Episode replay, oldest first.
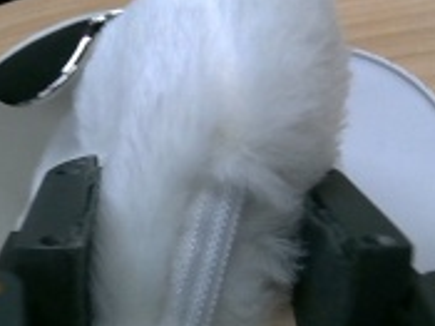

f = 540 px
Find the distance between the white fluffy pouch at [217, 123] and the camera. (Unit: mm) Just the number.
84

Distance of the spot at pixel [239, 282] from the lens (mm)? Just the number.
86

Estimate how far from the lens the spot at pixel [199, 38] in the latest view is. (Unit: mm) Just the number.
89

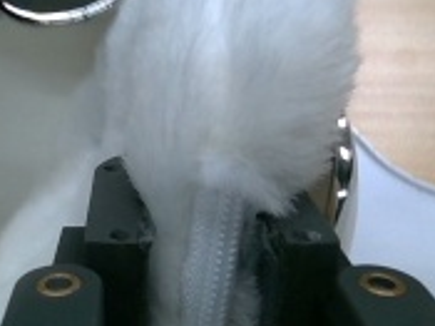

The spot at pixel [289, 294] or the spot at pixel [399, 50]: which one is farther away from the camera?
spot at pixel [399, 50]

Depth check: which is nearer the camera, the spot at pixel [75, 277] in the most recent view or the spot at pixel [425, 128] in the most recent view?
spot at pixel [75, 277] in the most recent view

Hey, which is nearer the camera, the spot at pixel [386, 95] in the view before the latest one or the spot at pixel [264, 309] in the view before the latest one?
spot at pixel [264, 309] in the view before the latest one

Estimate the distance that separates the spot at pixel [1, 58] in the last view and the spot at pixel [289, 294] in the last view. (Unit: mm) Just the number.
101

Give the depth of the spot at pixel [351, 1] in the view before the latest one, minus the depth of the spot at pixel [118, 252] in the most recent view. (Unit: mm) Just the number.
203

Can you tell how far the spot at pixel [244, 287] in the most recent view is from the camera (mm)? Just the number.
84

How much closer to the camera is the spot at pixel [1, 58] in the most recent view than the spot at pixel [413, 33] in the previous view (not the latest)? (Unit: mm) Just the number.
117

